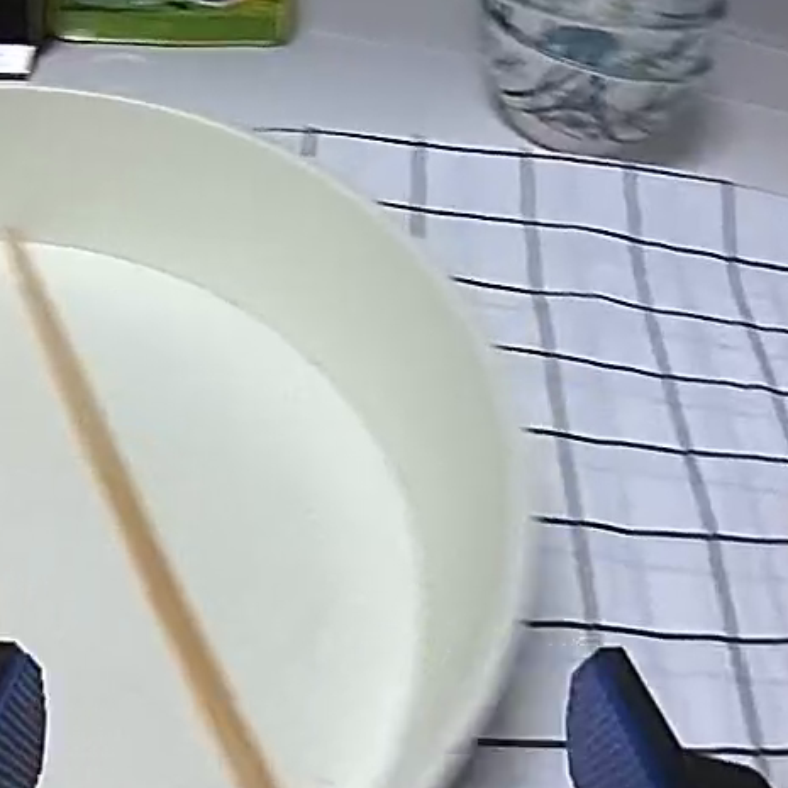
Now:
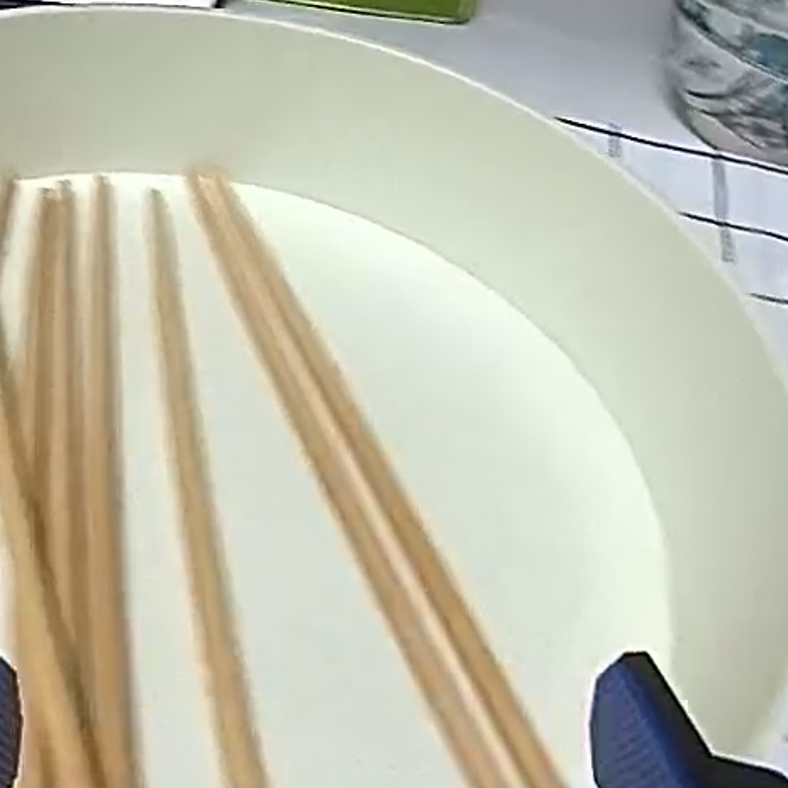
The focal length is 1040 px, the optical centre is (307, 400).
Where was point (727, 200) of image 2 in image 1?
[536, 199]
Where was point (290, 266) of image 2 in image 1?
[70, 320]
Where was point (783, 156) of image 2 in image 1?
[601, 146]
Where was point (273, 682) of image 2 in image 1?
hidden
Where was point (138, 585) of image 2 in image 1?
out of view
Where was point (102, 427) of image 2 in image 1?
out of view
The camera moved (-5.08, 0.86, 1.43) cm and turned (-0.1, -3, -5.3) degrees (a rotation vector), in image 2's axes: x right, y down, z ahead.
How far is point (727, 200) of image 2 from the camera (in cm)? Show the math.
In image 1: (536, 199)
Lens distortion: too large to triangulate
Depth by eye ≈ 40.9 cm
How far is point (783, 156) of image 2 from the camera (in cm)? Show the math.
In image 1: (601, 146)
Lens distortion: too large to triangulate
Depth by eye ≈ 44.9 cm
